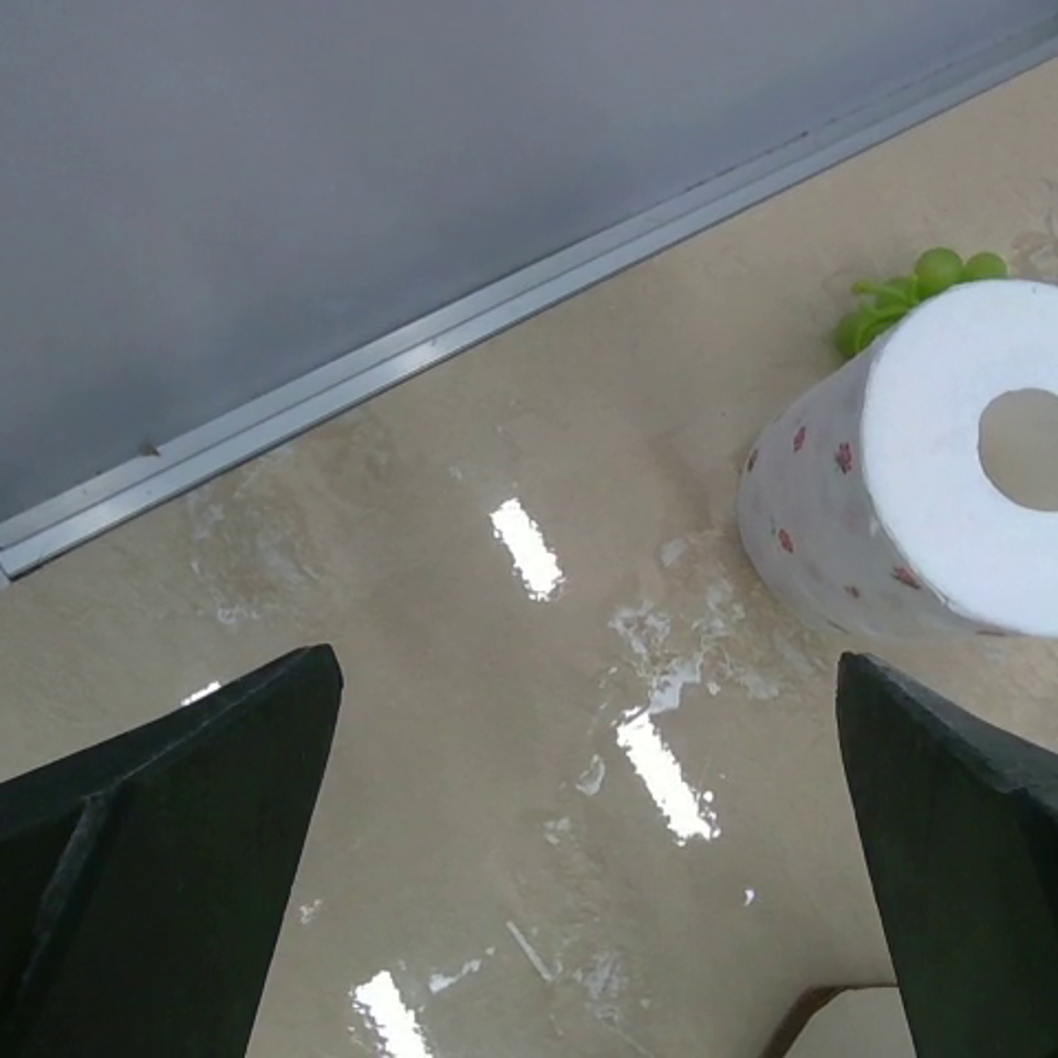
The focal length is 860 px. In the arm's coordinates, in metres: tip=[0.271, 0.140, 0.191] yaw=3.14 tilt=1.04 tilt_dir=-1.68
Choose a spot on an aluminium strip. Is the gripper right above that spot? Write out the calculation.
Aluminium strip: pixel (31, 538)
Where the gripper would land: (517, 688)
Error right in the picture ≈ -0.179 m
Error up in the picture ≈ 0.053 m
Picture right, in the arm's axes = (cos(yaw), sin(yaw)) = (cos(3.14), sin(3.14)) = (-1.000, 0.002)
Picture up, in the arm's axes = (-sin(yaw), cos(yaw)) = (-0.002, -1.000)
Move = error right × picture right + error up × picture up = -0.179 × (-1.000, 0.002) + 0.053 × (-0.002, -1.000) = (0.179, -0.053) m
New position = tip + move = (0.271, 0.140) + (0.179, -0.053) = (0.450, 0.087) m
Length of the move = √(0.179² + (-0.053)²) = 0.187 m
Lined up (within 0.02 m)? 0.187 ≥ 0.02, so no
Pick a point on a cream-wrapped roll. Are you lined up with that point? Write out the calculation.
Cream-wrapped roll: pixel (878, 527)
Where the gripper would land: (517, 688)
Error right in the picture ≈ 0.091 m
Error up in the picture ≈ 0.042 m
Picture right, in the arm's axes = (cos(yaw), sin(yaw)) = (cos(3.14), sin(3.14)) = (-1.000, 0.002)
Picture up, in the arm's axes = (-sin(yaw), cos(yaw)) = (-0.002, -1.000)
Move = error right × picture right + error up × picture up = 0.091 × (-1.000, 0.002) + 0.042 × (-0.002, -1.000) = (-0.091, -0.042) m
New position = tip + move = (0.271, 0.140) + (-0.091, -0.042) = (0.180, 0.098) m
Length of the move = √((-0.091)² + (-0.042)²) = 0.100 m
Lined up (within 0.02 m)? 0.100 ≥ 0.02, so no
